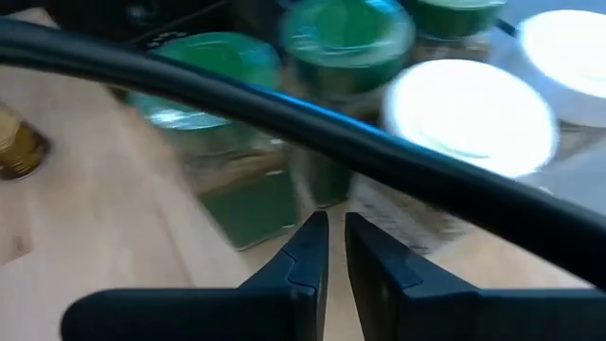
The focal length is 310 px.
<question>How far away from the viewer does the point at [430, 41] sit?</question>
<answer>5.0 in</answer>
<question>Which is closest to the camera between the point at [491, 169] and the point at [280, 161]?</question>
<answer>the point at [491, 169]</answer>
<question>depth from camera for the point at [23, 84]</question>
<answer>12.3 in</answer>
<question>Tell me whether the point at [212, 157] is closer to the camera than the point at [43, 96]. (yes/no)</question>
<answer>yes</answer>
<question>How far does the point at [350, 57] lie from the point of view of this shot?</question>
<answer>4.0 in</answer>
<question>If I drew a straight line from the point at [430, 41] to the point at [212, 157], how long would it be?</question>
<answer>3.9 in</answer>
